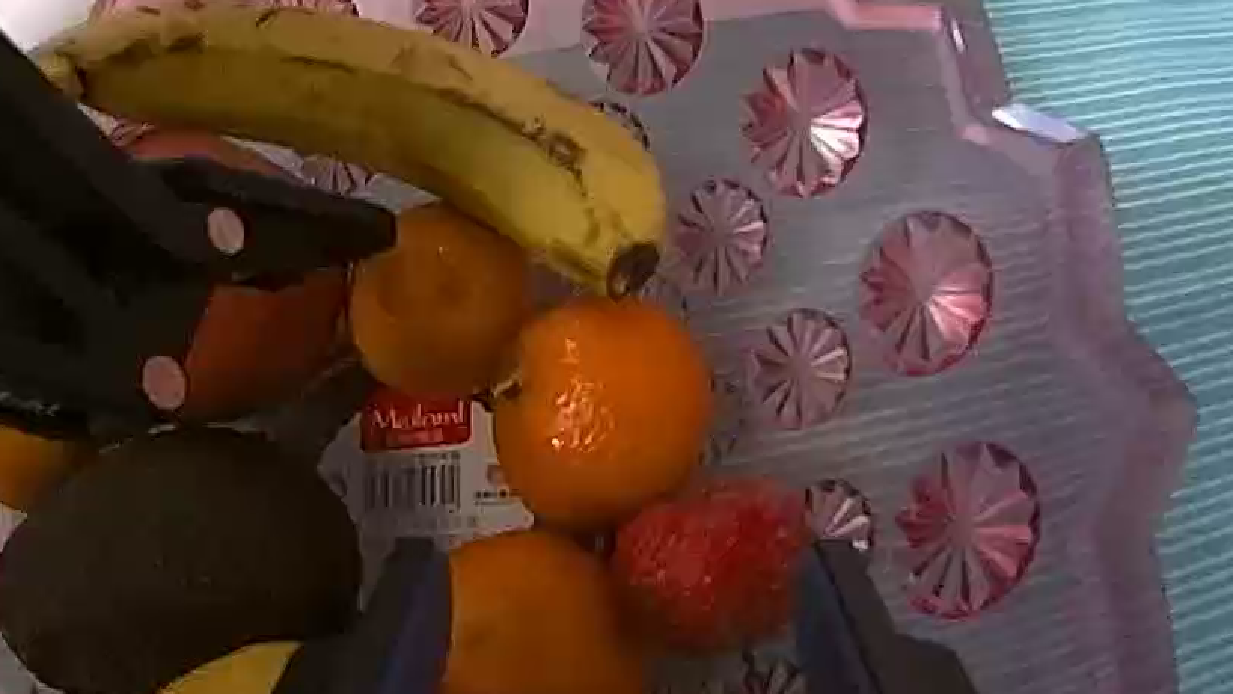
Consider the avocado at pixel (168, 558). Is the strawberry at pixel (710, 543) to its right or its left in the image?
right
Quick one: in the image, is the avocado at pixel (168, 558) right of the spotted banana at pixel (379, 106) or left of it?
left
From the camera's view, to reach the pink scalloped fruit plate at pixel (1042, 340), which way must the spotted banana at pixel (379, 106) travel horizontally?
right
